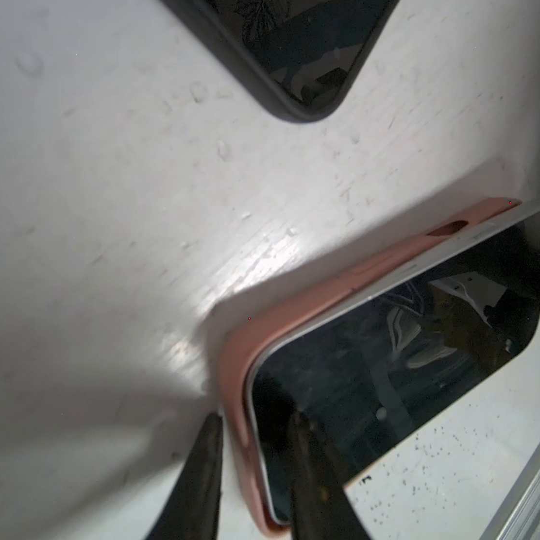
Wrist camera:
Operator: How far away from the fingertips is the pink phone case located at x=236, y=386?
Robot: about 2.0 cm
